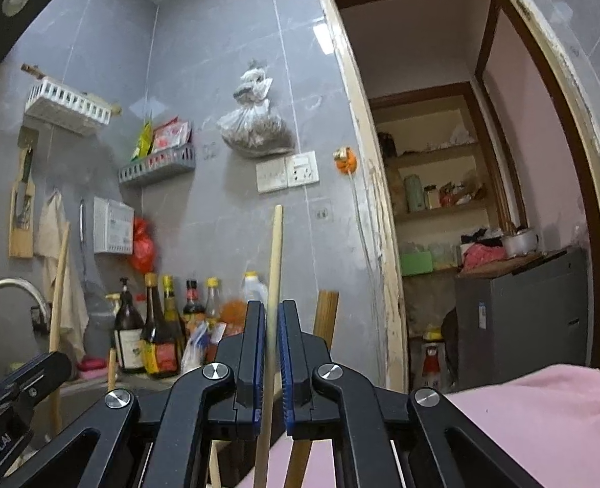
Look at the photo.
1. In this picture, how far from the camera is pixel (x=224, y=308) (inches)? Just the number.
31.1
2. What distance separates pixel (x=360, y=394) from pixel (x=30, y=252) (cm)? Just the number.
82.5
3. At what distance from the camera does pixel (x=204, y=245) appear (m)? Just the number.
0.899
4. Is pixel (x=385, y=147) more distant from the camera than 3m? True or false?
false
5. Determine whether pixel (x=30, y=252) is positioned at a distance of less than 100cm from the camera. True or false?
true
